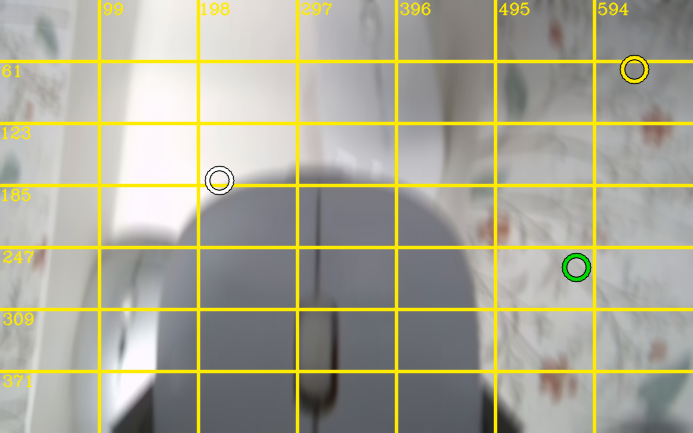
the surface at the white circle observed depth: 8.9in
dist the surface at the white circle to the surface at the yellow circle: 8.4in
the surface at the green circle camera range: 8.9in
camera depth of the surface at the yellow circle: 8.4in
